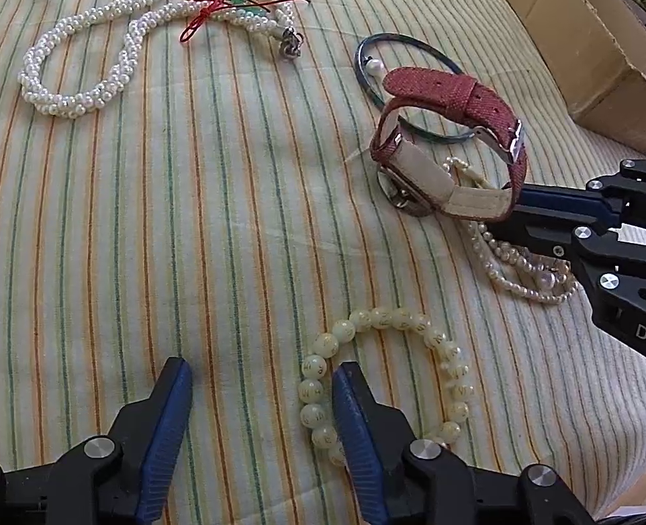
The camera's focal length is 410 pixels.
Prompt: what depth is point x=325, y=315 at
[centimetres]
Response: Approximately 13.2 centimetres.

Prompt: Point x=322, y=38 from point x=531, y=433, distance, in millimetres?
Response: Approximately 198 millimetres.

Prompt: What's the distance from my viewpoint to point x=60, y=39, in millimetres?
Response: Approximately 135 millimetres.

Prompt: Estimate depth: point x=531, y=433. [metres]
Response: Approximately 0.139 metres.

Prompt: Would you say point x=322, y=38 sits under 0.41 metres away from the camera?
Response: Yep.

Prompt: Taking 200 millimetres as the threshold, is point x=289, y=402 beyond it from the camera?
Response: Nope.

